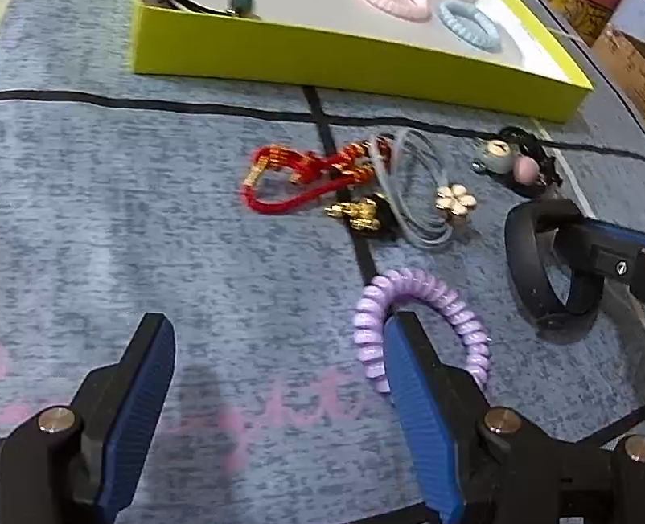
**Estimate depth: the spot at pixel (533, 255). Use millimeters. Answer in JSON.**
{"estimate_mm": 178}

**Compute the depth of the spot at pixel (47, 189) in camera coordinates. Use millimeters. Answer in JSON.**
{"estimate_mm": 148}

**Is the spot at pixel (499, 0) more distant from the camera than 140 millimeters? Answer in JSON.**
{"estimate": true}

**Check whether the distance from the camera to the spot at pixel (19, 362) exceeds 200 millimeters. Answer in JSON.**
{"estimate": false}

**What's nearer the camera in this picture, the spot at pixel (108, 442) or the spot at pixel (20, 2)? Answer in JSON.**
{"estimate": "spot at pixel (108, 442)"}

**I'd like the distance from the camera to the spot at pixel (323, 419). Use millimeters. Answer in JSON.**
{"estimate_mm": 140}

